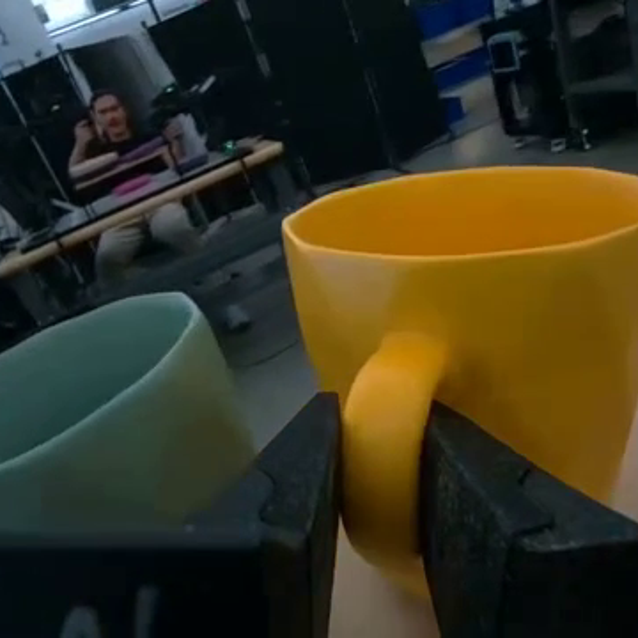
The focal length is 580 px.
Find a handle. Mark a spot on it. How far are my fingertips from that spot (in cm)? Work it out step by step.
Where the fingertips would meet: pixel (381, 425), depth ≈ 11.0 cm
Handle: pixel (401, 373), depth ≈ 9.6 cm
Forward = object depth − fingertip depth = 9.6 − 11.0 = -1.4 cm
Right of the fingertips ≈ 0.2 cm
Down from the fingertips ≈ -1.1 cm
Total distance = √(forward² + right² + down²) = √((-1.4)² + 0.2² + (-1.1)²) = 1.8 cm
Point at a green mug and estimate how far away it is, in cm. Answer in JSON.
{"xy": [85, 436], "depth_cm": 12.2}
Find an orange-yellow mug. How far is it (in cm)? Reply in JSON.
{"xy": [479, 275], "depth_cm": 9.7}
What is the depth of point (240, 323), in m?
3.152
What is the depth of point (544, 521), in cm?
6.1
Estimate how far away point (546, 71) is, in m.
3.607
